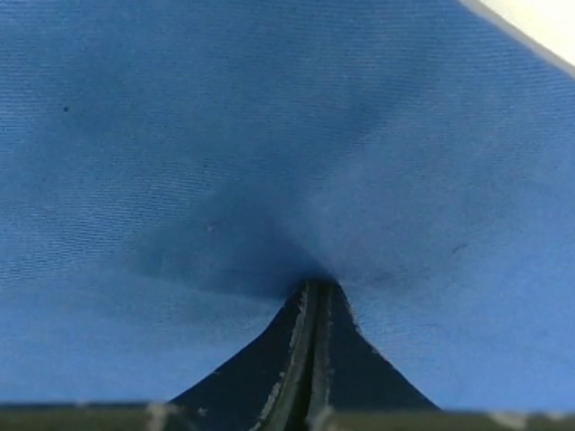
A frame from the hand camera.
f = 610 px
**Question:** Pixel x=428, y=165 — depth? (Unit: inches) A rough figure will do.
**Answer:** Roughly 5 in.

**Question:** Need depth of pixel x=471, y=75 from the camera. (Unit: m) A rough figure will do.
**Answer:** Roughly 0.11 m.

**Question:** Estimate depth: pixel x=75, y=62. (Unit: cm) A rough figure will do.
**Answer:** Roughly 11 cm.

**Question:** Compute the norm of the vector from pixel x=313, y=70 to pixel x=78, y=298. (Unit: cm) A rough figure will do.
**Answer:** Roughly 8 cm.

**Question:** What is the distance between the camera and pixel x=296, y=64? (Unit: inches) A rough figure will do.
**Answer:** Roughly 4 in.

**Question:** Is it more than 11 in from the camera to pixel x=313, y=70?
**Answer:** No.

